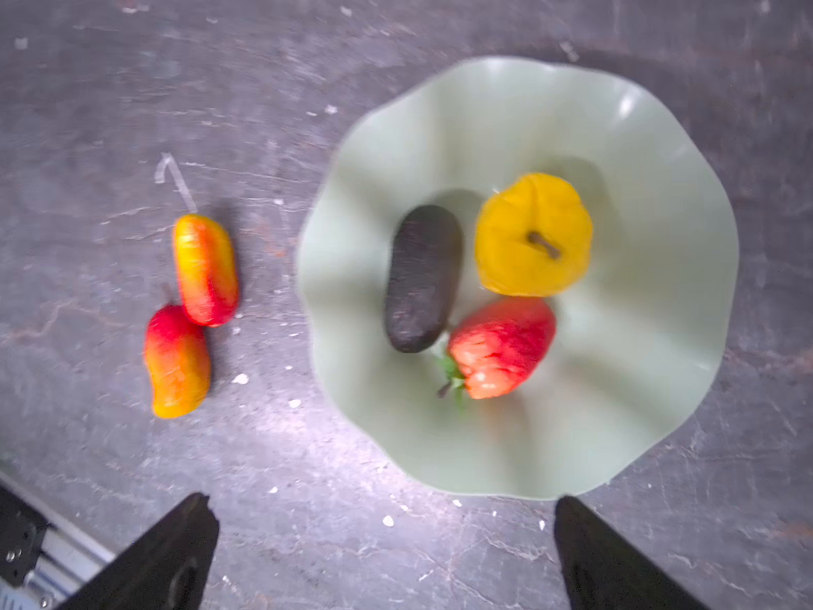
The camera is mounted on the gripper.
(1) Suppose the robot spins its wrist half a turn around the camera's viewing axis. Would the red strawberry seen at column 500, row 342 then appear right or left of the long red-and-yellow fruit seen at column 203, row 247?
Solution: Left.
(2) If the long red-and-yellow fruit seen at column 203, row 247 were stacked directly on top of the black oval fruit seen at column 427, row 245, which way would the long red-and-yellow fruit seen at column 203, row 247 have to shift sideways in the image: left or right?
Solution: Right.
